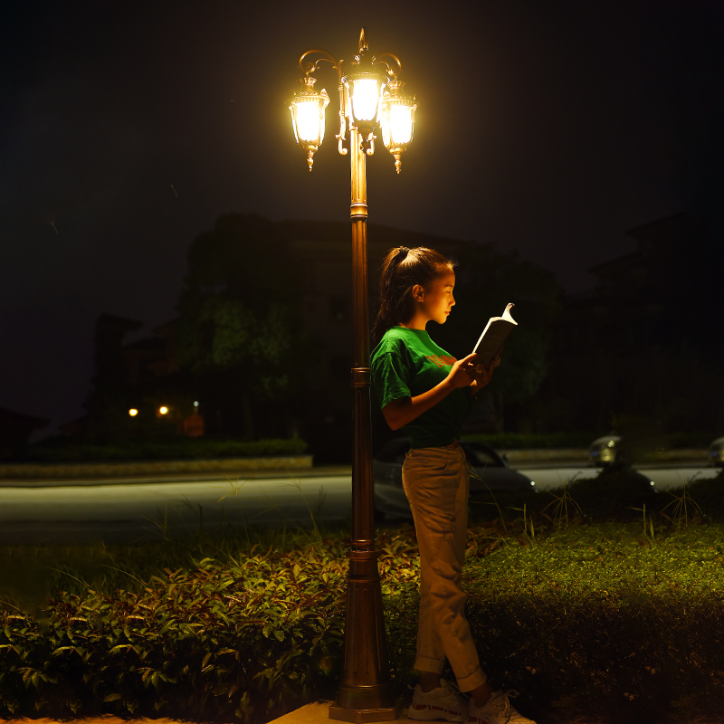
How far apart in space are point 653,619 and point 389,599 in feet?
4.57

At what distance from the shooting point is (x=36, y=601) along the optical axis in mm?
5082

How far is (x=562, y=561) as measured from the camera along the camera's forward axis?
5.20 meters

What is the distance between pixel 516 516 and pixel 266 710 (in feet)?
11.4

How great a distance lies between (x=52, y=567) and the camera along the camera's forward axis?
6023 mm

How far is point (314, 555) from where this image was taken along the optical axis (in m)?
6.23

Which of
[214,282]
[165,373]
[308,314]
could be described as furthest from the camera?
[165,373]

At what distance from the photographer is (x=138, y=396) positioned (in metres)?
34.8

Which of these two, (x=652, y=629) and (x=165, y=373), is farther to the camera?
(x=165, y=373)

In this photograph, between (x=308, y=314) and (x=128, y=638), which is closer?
(x=128, y=638)

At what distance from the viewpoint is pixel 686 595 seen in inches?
166

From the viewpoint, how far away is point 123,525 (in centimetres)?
1380

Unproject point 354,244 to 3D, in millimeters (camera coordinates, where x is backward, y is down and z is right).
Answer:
(-4352, -623, -41)

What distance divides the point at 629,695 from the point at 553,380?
3875cm

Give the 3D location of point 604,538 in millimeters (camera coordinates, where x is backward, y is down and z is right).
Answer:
(-6117, 1315, 1809)

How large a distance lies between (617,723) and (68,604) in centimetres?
323

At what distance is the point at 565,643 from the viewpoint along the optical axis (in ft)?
13.5

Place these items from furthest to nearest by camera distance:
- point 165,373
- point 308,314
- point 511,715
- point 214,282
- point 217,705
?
point 165,373 → point 308,314 → point 214,282 → point 217,705 → point 511,715

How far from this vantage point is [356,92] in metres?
4.37

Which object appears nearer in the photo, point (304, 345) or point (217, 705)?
point (217, 705)

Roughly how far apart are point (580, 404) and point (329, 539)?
35.3 metres

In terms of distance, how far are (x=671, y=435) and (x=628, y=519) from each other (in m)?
24.6

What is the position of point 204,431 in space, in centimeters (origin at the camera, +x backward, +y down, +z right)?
(-3969, 336, -761)
